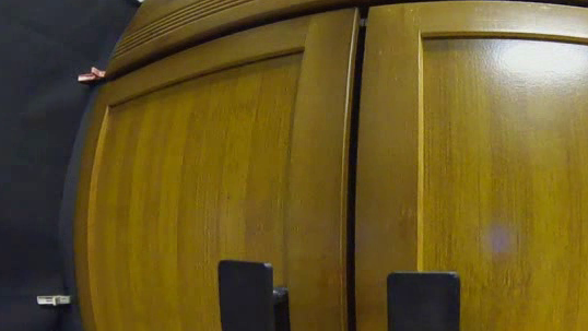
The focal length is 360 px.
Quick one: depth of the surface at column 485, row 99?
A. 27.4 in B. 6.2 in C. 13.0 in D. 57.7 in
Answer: B
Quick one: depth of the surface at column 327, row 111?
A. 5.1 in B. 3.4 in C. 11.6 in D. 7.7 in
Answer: D
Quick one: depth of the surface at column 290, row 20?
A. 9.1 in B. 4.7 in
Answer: A
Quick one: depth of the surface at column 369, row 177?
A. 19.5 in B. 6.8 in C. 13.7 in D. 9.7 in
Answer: B
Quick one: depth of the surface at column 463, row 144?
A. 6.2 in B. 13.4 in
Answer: A
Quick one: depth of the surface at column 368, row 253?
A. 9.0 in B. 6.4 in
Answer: B
